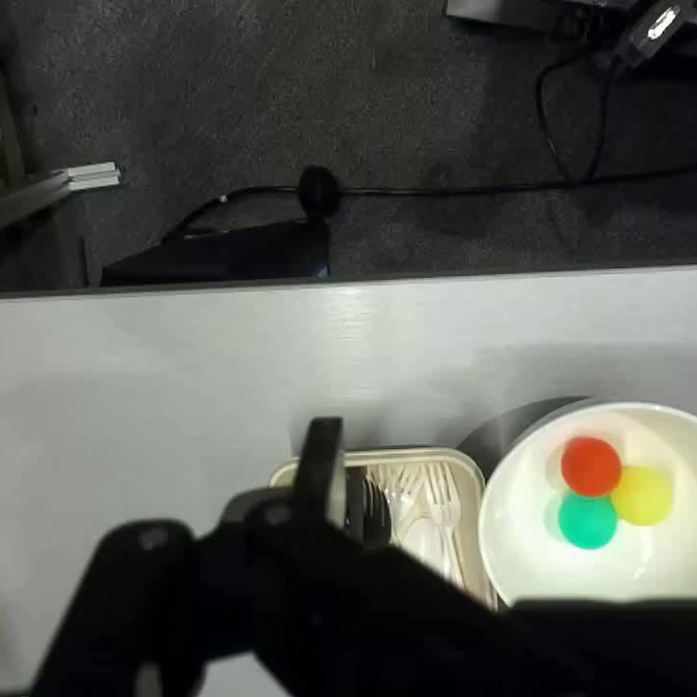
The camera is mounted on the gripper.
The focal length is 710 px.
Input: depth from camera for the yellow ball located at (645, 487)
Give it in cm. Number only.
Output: 47.6
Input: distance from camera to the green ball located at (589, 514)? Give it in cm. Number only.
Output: 48.3
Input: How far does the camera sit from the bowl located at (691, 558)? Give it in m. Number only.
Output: 0.487
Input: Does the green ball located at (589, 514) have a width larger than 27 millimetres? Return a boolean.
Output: True
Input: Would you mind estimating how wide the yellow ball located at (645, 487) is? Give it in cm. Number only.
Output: 4.0
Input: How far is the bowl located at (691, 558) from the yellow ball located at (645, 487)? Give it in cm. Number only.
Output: 6.3
